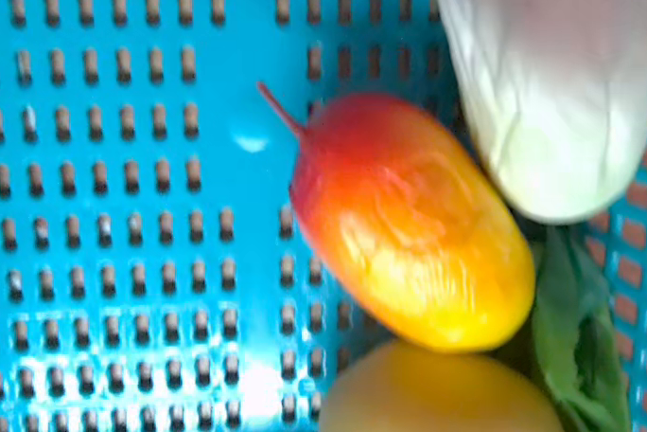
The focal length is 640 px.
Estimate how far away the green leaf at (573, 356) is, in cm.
18.0
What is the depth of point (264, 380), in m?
0.209
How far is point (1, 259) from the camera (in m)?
0.189
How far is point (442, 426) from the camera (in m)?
0.172
